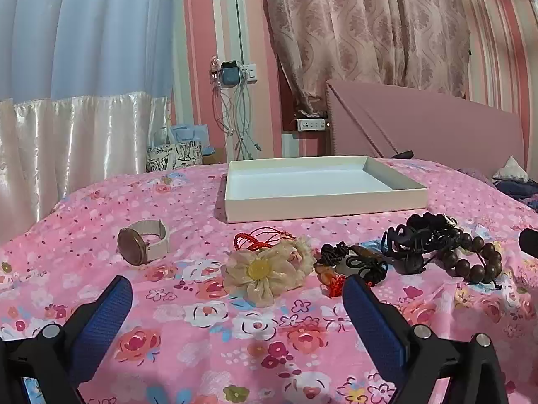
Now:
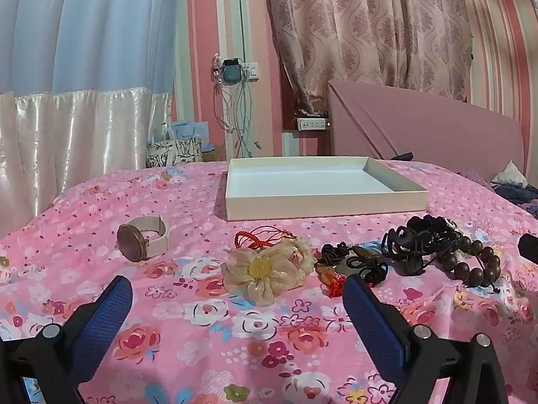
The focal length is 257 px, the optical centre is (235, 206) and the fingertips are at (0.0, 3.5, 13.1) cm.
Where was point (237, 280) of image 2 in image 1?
[236, 281]
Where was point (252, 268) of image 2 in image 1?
[251, 269]
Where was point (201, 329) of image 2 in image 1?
[202, 331]
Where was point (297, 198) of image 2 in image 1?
[296, 199]
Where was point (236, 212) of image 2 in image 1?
[235, 215]
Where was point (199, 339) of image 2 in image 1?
[200, 341]
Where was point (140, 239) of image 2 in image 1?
[140, 243]
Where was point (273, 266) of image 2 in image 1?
[273, 267]
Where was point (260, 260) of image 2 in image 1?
[259, 261]
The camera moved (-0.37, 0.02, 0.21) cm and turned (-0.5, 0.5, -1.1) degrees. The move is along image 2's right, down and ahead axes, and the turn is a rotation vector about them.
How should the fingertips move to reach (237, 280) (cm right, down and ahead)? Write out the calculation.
Same point in image 1: (236, 281)
Lens distortion: small
Corrected for the turn = (236, 281) rotated by (0.5, -0.5, 1.1) degrees = (232, 279)
Shift in x = 232 - 237 = -5 px, too small to triangulate
Estimated depth: about 22.1 cm
Right of the camera: about 0.1 cm
Down from the camera: about 6.5 cm
From the fingertips = (right, down, depth) - fingertips = (0.1, 6.5, 22.1) - (0.0, 3.5, 13.1) = (0.1, 3.0, 9.0) cm
If I closed now, would that point be between the fingertips? no
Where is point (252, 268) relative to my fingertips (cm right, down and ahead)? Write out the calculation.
Same point in image 1: (251, 269)
Lens distortion: small
Corrected for the turn = (251, 269) rotated by (0.5, -0.5, 1.1) degrees = (248, 267)
Shift in x = 248 - 252 = -4 px, too small to triangulate
Estimated depth: about 21.9 cm
Right of the camera = (x - centre x) * depth / focal length = (252 - 235) * 21.9 / 257 = 1.4 cm
Down from the camera = (y - centre y) * depth / focal length = (268 - 206) * 21.9 / 257 = 5.3 cm
From the fingertips = (right, down, depth) - fingertips = (1.4, 5.3, 21.9) - (0.0, 3.5, 13.1) = (1.4, 1.8, 8.8) cm
If I closed now, would that point be between the fingertips? no
